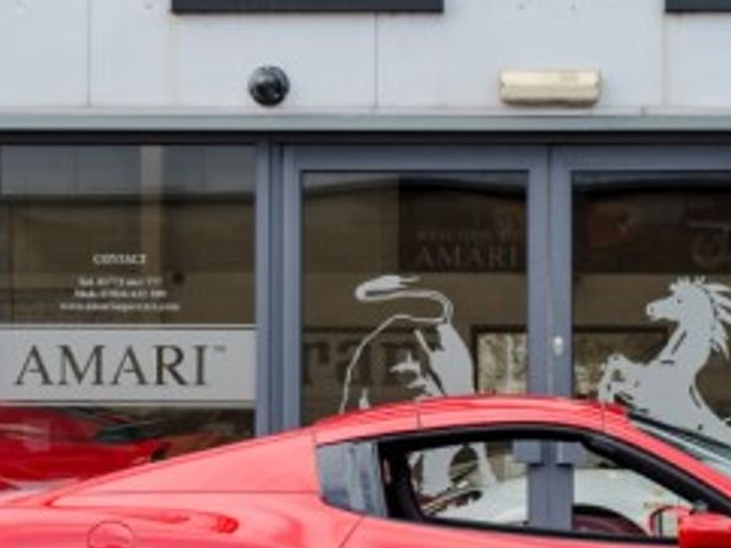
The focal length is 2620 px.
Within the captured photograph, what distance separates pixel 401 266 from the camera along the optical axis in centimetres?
1194

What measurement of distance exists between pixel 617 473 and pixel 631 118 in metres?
1.93

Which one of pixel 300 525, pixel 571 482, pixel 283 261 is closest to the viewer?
pixel 300 525

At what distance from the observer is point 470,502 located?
836 centimetres

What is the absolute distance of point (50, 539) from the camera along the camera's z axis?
786cm

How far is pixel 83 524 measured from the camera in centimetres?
790

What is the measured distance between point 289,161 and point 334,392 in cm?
107

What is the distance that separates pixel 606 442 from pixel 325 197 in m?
4.11

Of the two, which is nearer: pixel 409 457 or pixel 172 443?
pixel 409 457

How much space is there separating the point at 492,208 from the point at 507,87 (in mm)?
574

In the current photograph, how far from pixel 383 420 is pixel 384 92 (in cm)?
389

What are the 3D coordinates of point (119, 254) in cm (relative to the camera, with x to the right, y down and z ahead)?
(-111, -9, 1203)

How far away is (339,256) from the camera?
39.2 feet

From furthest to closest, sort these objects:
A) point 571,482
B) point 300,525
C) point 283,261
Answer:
point 283,261 → point 571,482 → point 300,525

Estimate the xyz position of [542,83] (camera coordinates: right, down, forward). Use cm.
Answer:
(79, -85, 1169)

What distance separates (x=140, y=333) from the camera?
12.0 meters

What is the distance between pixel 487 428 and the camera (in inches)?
320

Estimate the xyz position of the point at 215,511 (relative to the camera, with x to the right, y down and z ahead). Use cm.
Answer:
(-45, 72, 797)

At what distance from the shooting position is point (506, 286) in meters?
11.9

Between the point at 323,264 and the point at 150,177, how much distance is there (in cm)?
88

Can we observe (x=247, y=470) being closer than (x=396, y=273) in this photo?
Yes

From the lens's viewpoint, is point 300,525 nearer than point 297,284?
Yes

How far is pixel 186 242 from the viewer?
12.0m
